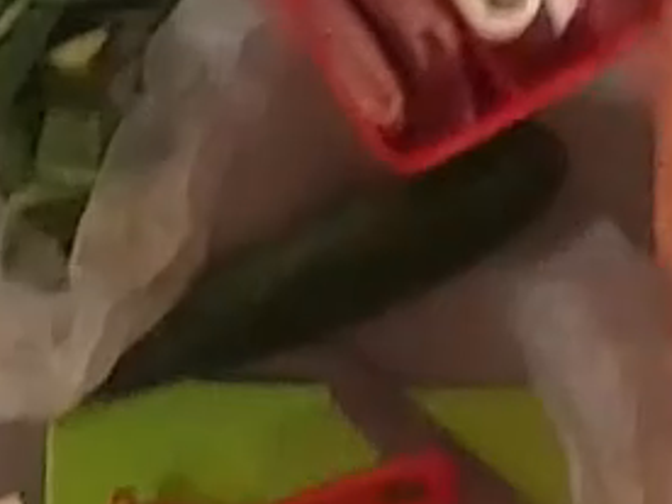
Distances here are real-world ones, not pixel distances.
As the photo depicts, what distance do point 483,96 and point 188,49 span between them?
0.418 feet

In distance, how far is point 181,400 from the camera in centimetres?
56.2

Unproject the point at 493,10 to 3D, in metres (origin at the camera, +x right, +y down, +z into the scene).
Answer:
(0.046, -0.071, 0.408)

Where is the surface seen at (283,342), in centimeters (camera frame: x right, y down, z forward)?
(-2.1, 3.5, 53.4)

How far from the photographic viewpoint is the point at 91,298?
1.557ft

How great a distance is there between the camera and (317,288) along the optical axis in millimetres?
529

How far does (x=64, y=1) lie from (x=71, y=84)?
0.032 m

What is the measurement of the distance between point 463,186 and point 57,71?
0.540 ft

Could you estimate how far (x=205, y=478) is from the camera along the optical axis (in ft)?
1.872

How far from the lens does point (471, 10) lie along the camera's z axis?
40.9cm

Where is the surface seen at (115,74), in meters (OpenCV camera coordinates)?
(-0.088, -0.071, 0.545)

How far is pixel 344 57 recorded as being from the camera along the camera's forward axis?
430 millimetres

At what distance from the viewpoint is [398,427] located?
550 mm

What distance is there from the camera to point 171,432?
563 millimetres

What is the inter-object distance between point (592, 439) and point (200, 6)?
21.5cm

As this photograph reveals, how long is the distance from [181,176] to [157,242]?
0.027 meters

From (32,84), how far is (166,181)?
85 millimetres

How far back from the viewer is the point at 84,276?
1.560ft
